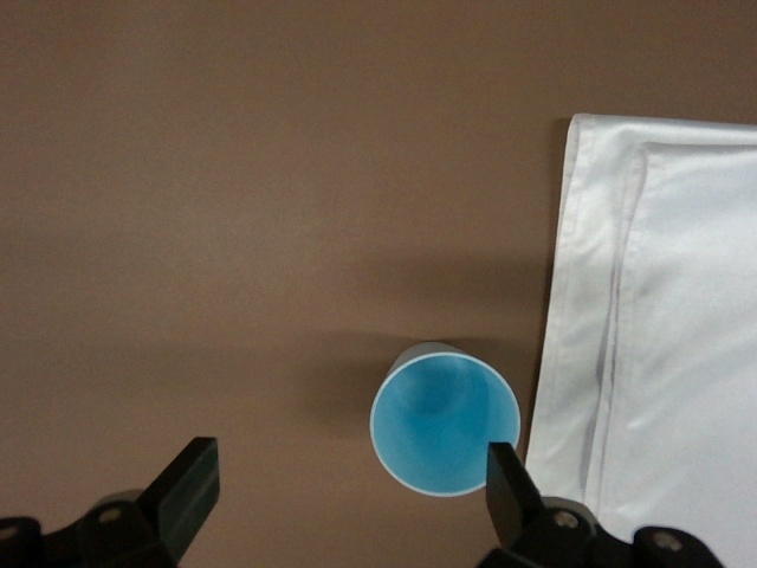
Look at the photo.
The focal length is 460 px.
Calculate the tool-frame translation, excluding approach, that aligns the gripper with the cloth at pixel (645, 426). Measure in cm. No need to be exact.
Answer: 19 cm right and 4 cm down
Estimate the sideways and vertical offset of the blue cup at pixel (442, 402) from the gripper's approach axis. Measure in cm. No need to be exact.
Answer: 5 cm right and 3 cm down
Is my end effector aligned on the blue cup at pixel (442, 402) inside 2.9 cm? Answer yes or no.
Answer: No
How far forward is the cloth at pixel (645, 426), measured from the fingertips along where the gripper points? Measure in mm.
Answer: Approximately 145 mm
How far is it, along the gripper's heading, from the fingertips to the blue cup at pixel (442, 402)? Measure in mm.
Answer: Approximately 148 mm
